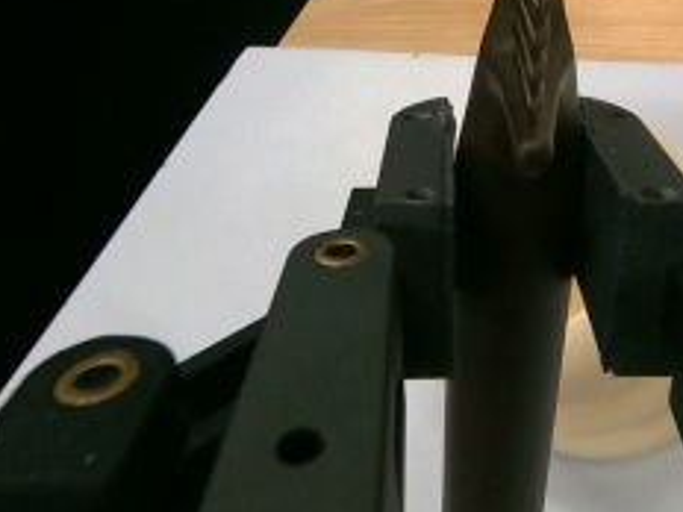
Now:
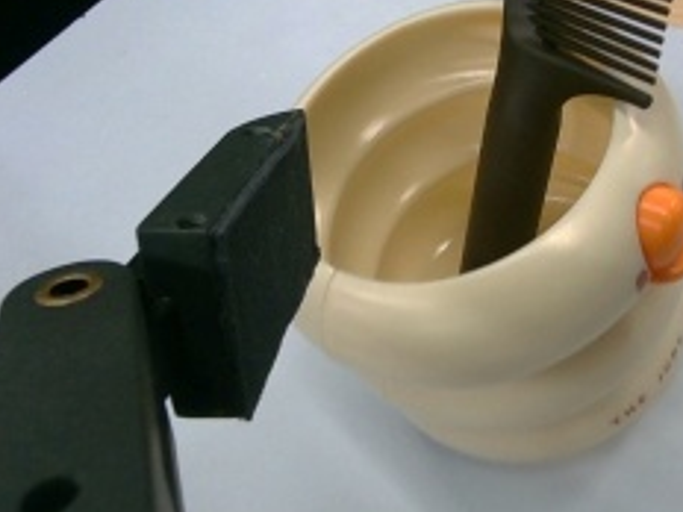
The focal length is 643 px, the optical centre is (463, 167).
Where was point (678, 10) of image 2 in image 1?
[673, 44]
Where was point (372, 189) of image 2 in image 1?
hidden
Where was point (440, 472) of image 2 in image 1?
[573, 484]
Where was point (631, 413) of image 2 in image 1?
out of view
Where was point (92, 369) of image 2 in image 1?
on the gripper
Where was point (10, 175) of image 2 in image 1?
[144, 317]
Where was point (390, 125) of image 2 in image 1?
hidden
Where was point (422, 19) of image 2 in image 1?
hidden
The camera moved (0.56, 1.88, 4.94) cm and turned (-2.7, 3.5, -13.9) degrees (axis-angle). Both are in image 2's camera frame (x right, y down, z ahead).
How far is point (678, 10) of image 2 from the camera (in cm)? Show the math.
In image 1: (673, 44)
Lens distortion: small
Without the rotation = (673, 44) rotated by (2.7, -3.5, 13.9) degrees = (659, 64)
Disparity in y = 64 − 10 = 54 px
Pixels from centre = 64 − 167 = -103 px
Depth = (focal length × move down − pixels from centre × move ahead) / disparity = (643 × 1.88 − (-103) × 4.94) / 54 = (1208.84 − (-508.82)) / 54 = 1717.66 / 54 = 31.8 cm
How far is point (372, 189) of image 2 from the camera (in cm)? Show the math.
In image 1: hidden, so can't triangulate
Depth ≈ 18.5 cm
